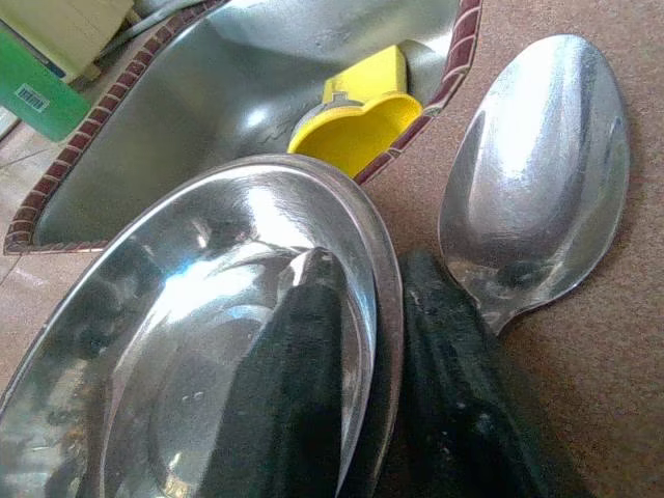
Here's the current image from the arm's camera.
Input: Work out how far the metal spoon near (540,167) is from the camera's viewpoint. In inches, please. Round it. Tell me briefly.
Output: The camera is 4 inches from the metal spoon near (540,167).
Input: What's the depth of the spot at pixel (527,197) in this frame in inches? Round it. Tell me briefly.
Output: The spot at pixel (527,197) sits about 4 inches away.
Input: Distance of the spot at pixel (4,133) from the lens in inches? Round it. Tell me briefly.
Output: Maybe 26 inches.
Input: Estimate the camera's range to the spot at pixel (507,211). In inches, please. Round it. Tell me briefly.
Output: The camera is 4 inches from the spot at pixel (507,211).
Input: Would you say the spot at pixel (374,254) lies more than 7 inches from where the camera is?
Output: No.
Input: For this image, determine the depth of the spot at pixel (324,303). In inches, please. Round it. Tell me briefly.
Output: Maybe 3 inches.
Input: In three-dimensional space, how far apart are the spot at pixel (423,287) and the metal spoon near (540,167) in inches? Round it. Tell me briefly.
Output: About 2 inches.
